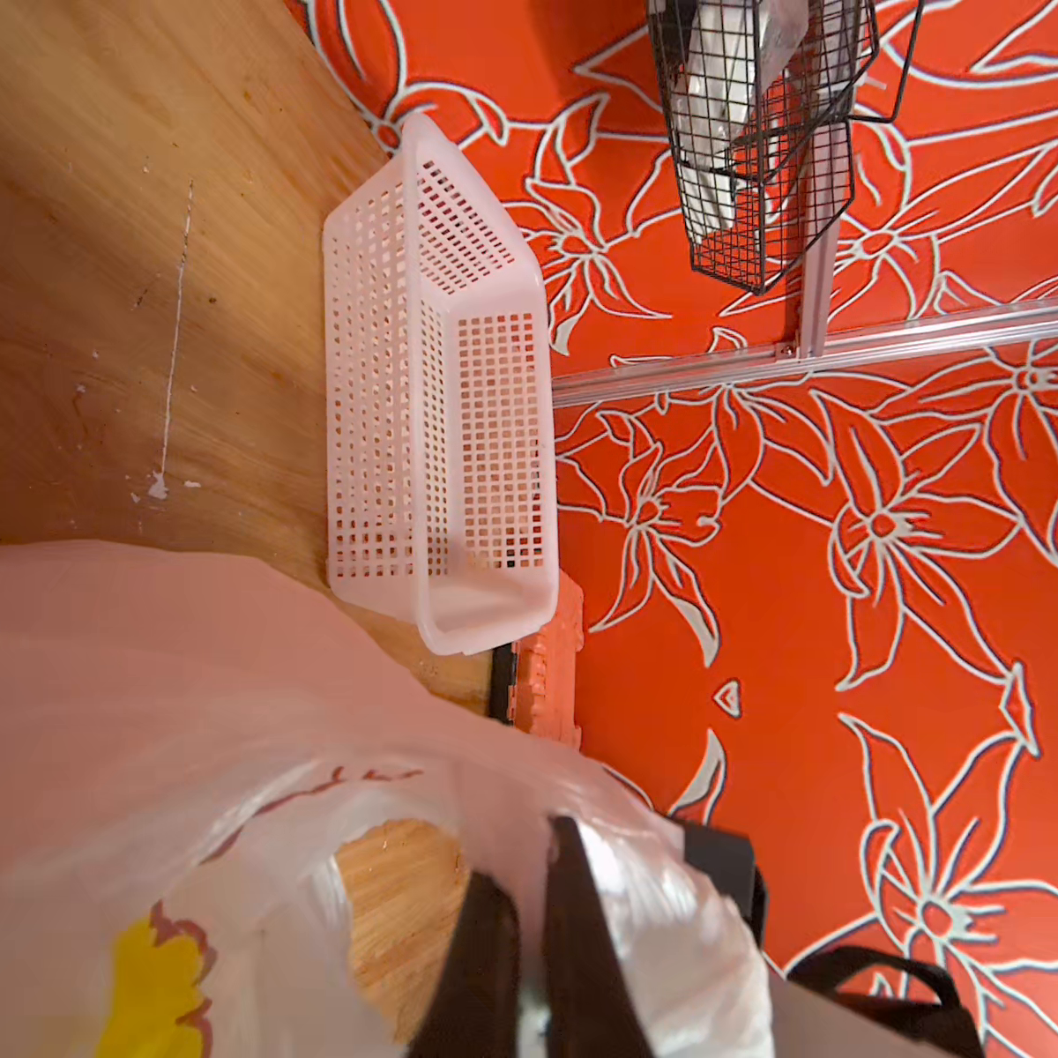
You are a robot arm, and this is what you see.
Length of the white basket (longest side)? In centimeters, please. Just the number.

34.5

